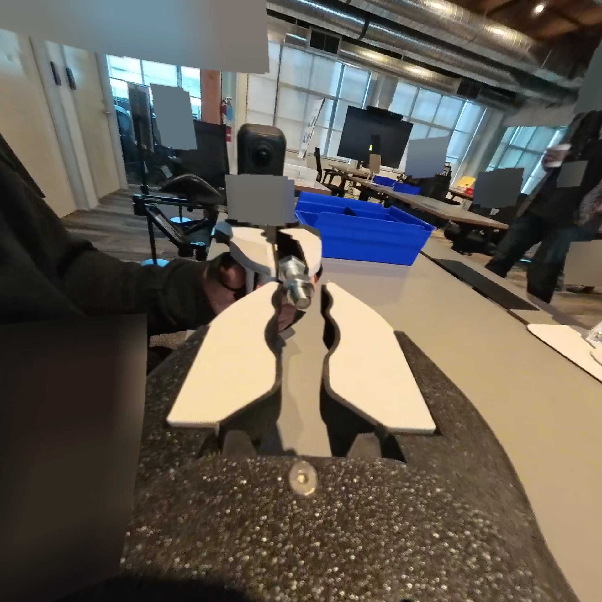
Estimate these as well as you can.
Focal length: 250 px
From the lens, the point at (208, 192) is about 0.55 metres away.
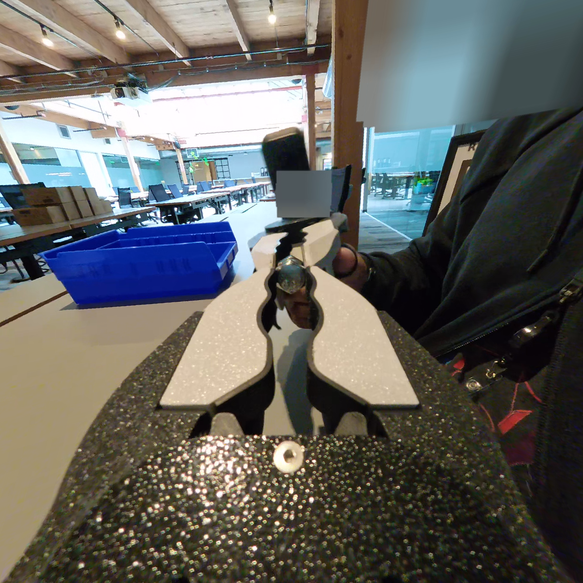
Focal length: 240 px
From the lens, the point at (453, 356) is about 0.24 metres away.
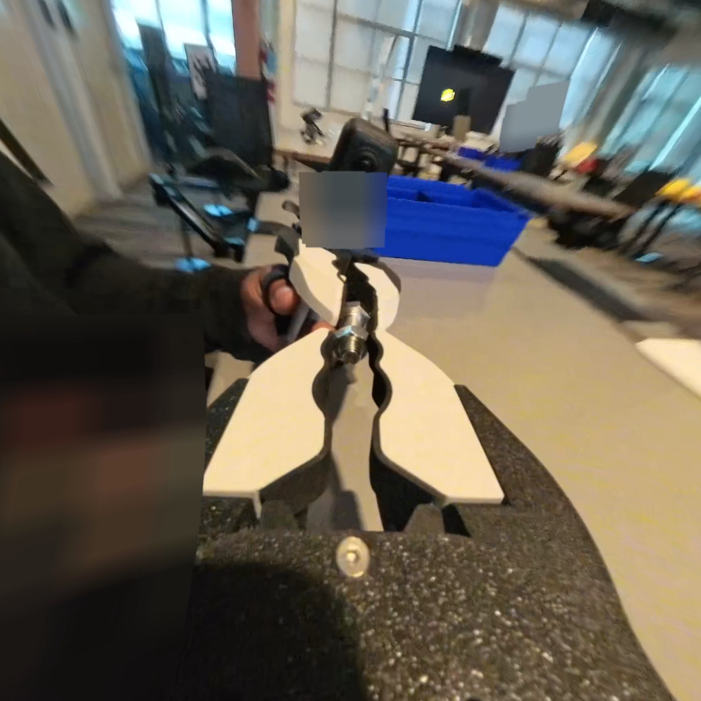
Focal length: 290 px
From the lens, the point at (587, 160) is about 4.40 metres away.
